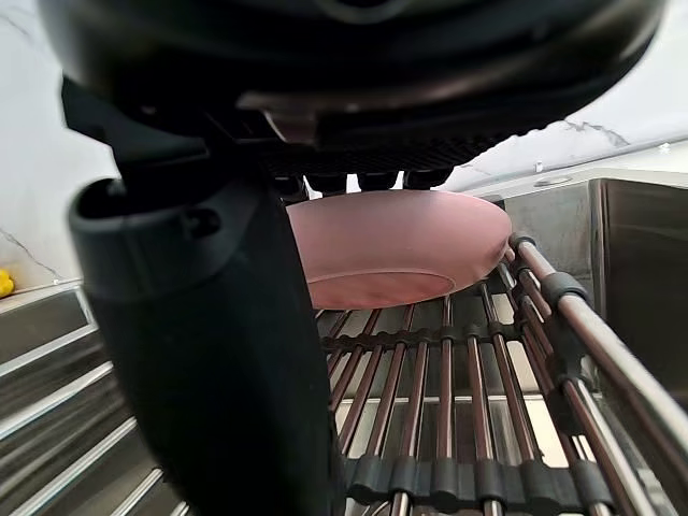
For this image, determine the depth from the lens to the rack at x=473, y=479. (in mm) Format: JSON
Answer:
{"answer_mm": 112}
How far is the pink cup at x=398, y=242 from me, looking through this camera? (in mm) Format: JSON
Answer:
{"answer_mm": 116}
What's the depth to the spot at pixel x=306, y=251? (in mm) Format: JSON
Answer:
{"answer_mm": 124}
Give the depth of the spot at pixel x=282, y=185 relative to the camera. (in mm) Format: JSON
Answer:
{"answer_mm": 114}
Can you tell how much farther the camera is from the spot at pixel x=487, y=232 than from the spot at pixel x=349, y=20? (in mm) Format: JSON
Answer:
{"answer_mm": 87}
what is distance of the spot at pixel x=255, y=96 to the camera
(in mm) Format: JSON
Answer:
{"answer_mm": 47}
